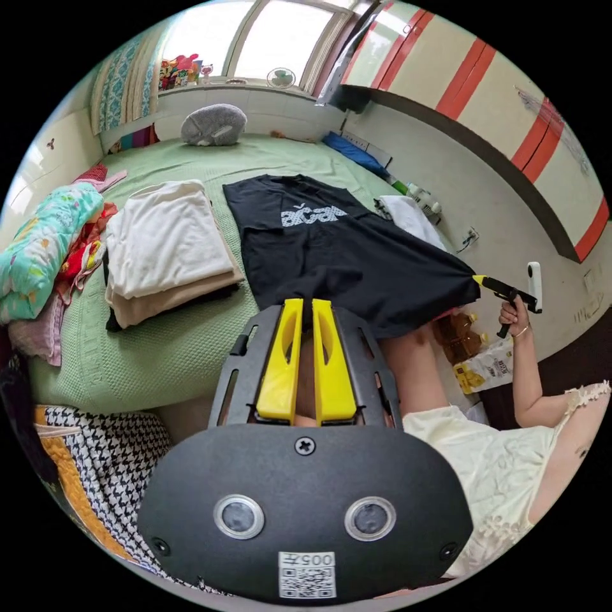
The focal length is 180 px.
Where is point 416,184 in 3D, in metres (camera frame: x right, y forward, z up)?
(0.997, 1.245, 1.157)

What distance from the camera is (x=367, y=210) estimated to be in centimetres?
76.2

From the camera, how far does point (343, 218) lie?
2.226ft

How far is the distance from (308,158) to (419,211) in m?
0.895

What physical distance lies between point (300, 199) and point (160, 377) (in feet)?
2.571

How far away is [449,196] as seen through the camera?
1054 millimetres

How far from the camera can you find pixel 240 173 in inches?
27.28

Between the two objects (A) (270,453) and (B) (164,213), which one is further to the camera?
(B) (164,213)

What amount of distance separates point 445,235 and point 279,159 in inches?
57.41

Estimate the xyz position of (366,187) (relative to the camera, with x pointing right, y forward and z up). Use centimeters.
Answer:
(39.1, 103.1, 84.1)

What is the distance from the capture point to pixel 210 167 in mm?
677

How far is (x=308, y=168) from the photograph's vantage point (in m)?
0.942

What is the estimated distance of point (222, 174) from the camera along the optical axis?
0.646m

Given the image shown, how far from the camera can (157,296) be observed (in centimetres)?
28.3

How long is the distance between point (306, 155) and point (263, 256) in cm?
123.3

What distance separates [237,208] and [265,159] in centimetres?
70.4

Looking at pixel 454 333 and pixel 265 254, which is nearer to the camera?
pixel 265 254

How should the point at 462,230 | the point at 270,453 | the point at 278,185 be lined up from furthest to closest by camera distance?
the point at 462,230
the point at 278,185
the point at 270,453

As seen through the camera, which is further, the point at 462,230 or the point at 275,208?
the point at 462,230

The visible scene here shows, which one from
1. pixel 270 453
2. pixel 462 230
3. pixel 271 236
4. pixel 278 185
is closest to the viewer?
pixel 270 453

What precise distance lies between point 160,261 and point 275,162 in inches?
39.82

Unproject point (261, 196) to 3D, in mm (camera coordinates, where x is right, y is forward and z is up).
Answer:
(-195, 617, 451)

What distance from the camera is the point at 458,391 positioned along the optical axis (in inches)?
47.85
